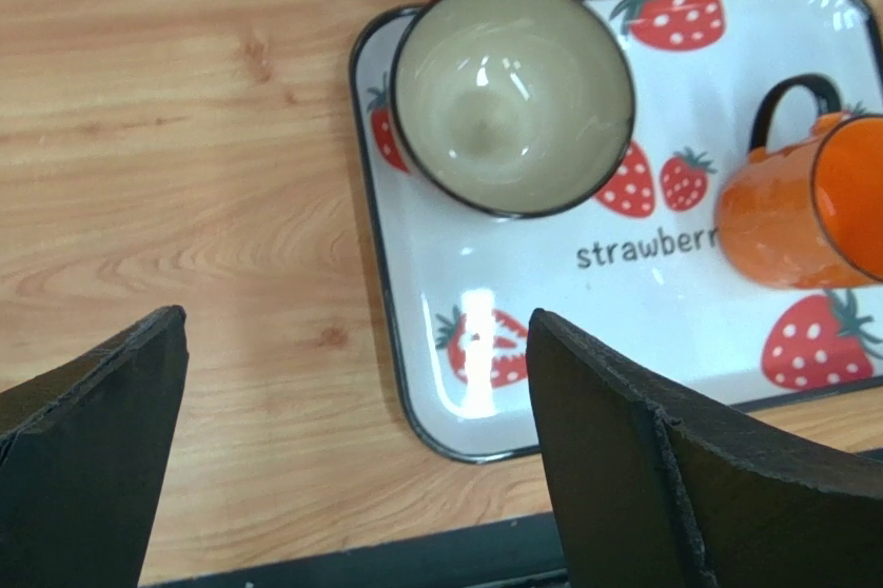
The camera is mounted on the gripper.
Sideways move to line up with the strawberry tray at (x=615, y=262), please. Right by 15.4 cm
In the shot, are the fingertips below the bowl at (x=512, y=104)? Yes
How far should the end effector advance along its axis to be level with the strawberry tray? Approx. 17.6 cm
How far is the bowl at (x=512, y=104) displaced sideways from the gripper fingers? Right by 8.8 cm
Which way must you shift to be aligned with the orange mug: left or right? Right
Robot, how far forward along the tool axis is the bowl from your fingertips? Approx. 24.1 cm
